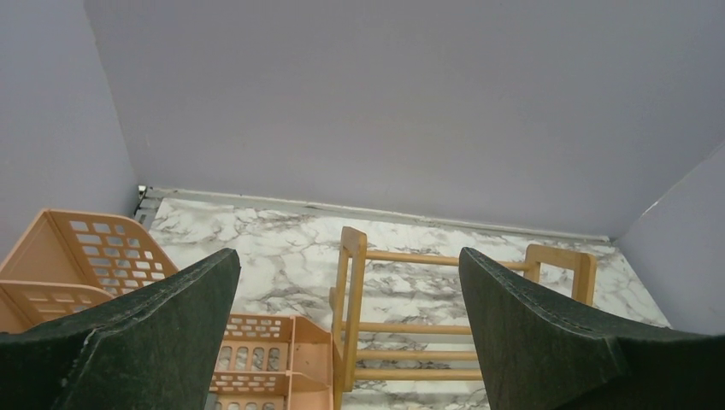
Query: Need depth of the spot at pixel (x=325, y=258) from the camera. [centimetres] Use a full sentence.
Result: Measured from the camera, the spot at pixel (x=325, y=258) is 72.9 centimetres away.
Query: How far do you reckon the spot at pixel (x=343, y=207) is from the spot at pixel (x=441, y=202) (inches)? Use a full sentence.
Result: The estimated distance from the spot at pixel (x=441, y=202) to the spot at pixel (x=343, y=207) is 9.0 inches.
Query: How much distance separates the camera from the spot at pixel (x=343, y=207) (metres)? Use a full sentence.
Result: The spot at pixel (x=343, y=207) sits 0.837 metres from the camera.
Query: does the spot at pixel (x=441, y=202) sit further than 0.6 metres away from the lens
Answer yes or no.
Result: Yes.
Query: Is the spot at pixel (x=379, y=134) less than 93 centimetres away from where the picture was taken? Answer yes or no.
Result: Yes.
